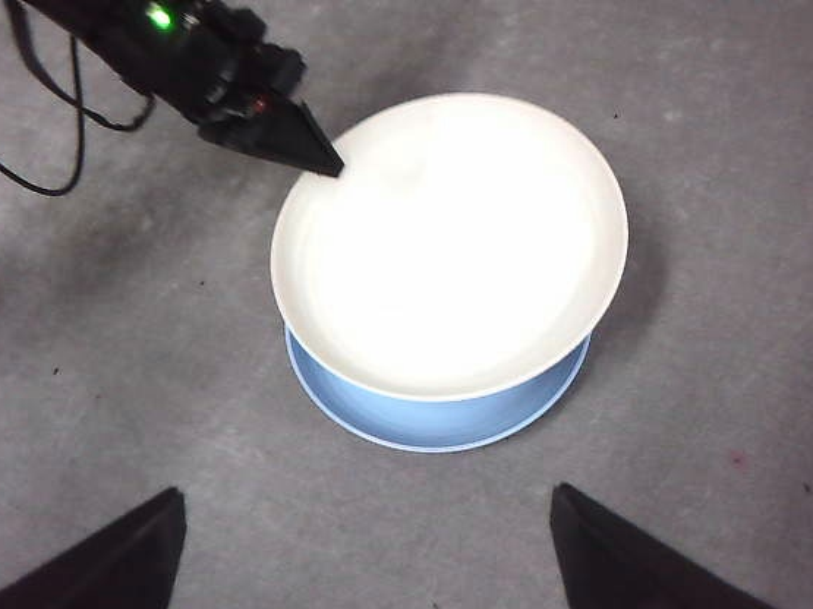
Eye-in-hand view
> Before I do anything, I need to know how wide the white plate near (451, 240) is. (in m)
0.205 meters.
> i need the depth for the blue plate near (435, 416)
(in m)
0.415 meters.
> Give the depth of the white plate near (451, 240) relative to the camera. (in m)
0.420 meters.
